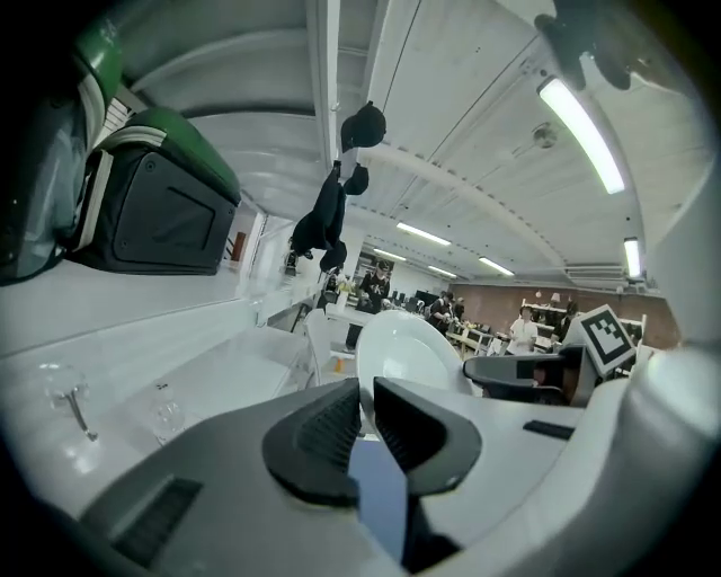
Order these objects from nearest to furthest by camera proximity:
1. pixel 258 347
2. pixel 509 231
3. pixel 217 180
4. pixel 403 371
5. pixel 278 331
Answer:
pixel 403 371, pixel 217 180, pixel 258 347, pixel 278 331, pixel 509 231

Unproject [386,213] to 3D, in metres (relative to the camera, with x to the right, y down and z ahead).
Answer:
(0.581, -1.843, 3.769)

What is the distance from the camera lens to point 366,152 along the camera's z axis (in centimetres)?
179.1

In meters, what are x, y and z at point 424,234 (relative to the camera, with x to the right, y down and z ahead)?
(1.269, -1.169, 3.284)

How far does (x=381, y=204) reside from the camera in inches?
134.67

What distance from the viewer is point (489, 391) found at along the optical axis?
14.0 cm

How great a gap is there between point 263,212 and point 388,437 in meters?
1.449

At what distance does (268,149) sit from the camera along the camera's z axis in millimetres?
410

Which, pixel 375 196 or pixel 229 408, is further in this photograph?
pixel 375 196

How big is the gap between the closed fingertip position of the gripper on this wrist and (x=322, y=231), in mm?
371

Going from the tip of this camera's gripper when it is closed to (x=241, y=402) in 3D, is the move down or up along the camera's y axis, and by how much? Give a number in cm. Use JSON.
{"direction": "down", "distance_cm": 30.1}

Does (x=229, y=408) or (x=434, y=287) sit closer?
(x=229, y=408)

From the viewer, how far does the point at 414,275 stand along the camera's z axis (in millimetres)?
5122

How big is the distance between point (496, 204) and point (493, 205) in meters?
0.056

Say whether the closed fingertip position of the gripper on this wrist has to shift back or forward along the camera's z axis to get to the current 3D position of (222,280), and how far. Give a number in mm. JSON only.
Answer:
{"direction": "forward", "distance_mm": 175}

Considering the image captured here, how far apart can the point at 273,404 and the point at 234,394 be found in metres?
0.604

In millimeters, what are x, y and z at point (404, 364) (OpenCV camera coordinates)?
(39, 66, 146)

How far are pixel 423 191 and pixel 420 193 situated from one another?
0.076 metres

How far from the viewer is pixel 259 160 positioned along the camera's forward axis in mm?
479

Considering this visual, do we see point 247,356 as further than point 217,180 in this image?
Yes

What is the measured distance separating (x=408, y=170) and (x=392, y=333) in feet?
8.171

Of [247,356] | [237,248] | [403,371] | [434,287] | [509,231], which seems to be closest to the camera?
[403,371]

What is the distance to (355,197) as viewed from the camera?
3.436 m

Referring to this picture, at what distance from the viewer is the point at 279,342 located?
3.316ft

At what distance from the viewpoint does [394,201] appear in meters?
3.111

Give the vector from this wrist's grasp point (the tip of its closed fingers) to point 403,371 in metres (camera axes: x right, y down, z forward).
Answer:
(0.029, 0.018, 0.032)

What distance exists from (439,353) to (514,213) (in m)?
3.290
